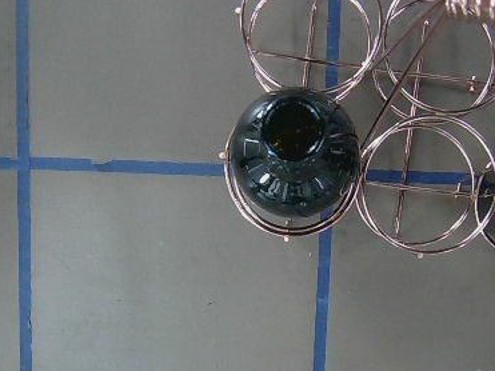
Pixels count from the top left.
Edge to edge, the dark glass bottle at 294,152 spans 70 mm.
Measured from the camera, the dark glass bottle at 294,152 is 243 mm away.
